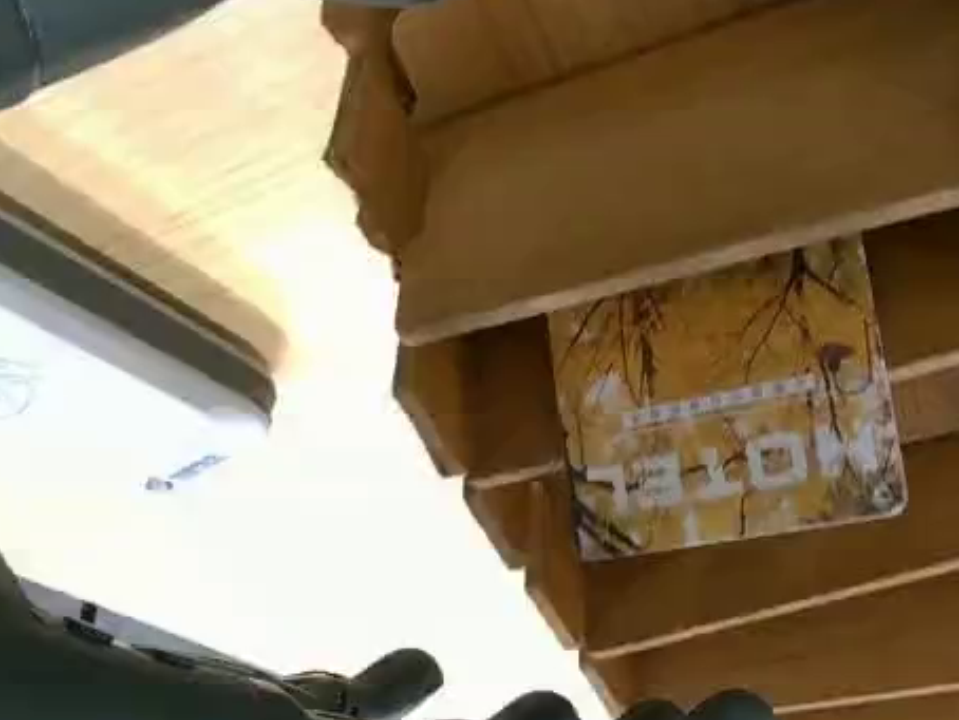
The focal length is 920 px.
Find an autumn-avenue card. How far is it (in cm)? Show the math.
Location: (719, 366)
Edge pixels: (565, 426), (886, 374)
Apparent span = sqrt((886 - 565)^2 + (426 - 374)^2) = 325 px
Actual span ≈ 5.4 cm
Distance = focal length * actual span / apparent span = 920 * 5.4 / 325 = 15.3 cm
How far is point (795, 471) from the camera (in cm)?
14.8
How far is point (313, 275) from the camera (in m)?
0.26
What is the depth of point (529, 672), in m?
0.58
